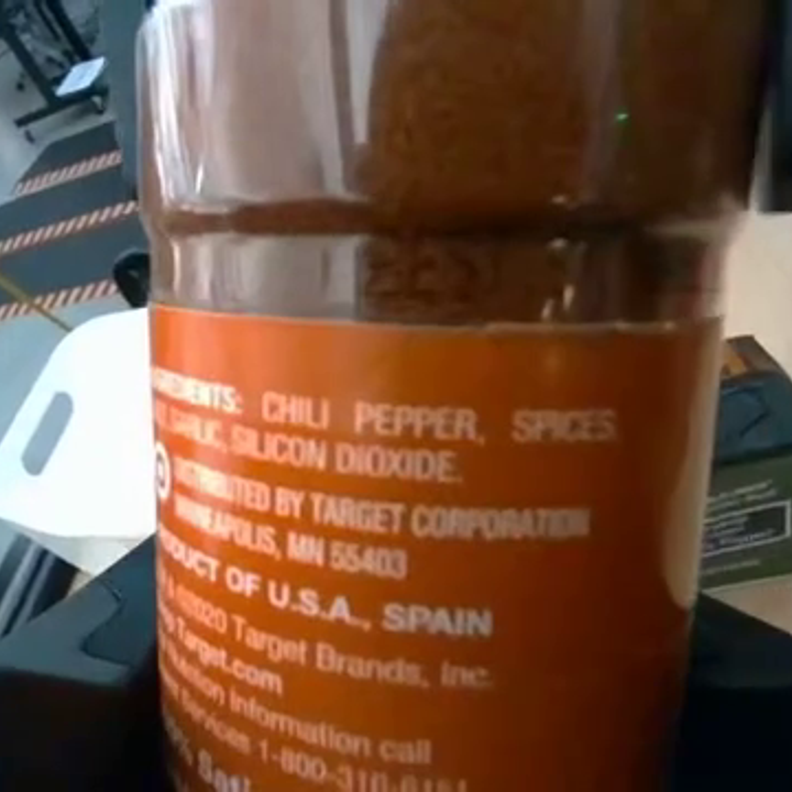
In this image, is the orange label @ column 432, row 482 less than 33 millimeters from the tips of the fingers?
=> nope
